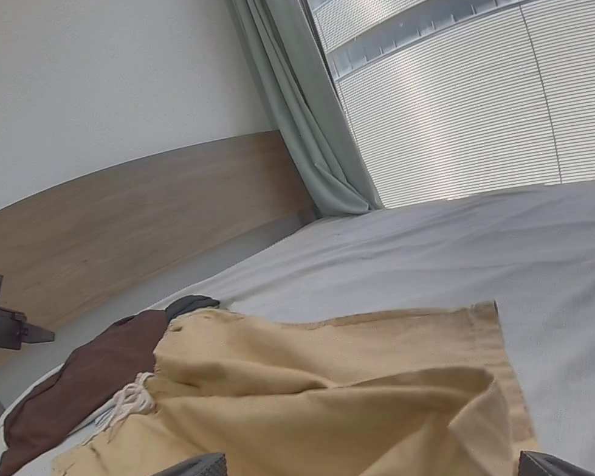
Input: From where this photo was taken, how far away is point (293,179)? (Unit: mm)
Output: 1495 mm.
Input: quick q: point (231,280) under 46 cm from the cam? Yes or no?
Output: No.
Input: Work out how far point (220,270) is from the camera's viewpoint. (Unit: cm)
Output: 121.0 cm.
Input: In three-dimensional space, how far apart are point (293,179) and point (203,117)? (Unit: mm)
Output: 477 mm.
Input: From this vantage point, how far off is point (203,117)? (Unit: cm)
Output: 132.2 cm.
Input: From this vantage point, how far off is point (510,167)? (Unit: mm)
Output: 949 mm.
